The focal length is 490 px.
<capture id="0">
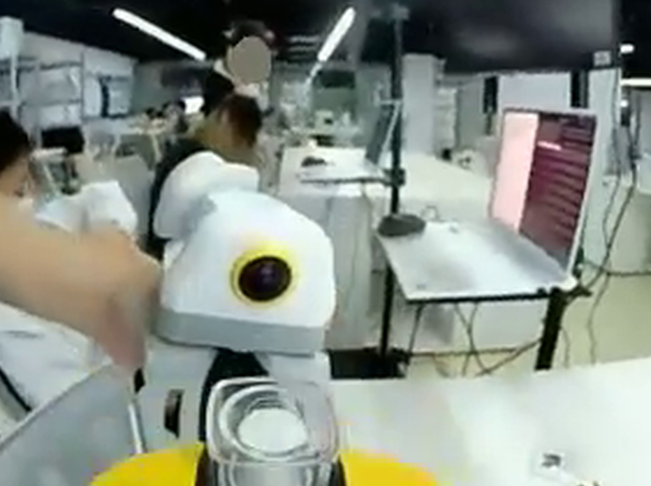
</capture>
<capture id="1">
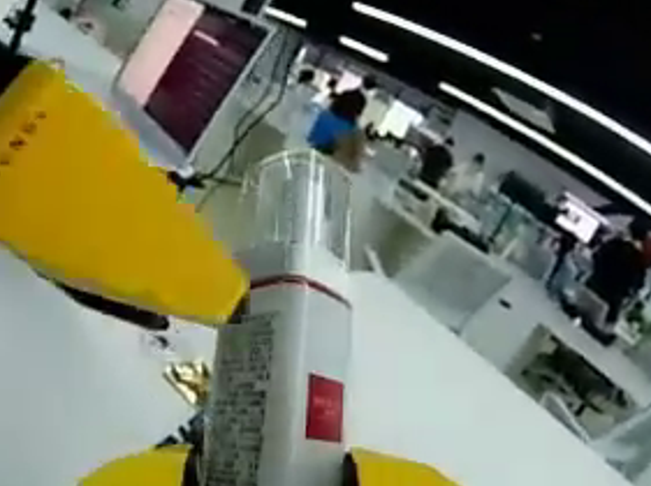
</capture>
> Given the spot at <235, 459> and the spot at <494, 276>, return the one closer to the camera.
the spot at <235, 459>
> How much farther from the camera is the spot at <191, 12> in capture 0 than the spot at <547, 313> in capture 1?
250.7 centimetres
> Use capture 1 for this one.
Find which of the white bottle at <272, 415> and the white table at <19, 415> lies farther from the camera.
the white table
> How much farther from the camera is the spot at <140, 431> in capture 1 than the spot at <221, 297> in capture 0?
19.4 centimetres
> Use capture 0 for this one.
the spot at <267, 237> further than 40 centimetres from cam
no
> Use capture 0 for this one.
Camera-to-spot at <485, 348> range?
approx. 218.8 centimetres
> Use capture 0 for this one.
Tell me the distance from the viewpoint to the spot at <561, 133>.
approx. 68.8 centimetres
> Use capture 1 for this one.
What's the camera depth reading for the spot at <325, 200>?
approx. 13.6 centimetres
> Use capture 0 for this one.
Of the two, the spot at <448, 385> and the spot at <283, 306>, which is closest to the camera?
the spot at <283, 306>
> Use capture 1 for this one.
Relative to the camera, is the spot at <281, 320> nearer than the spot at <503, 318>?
yes
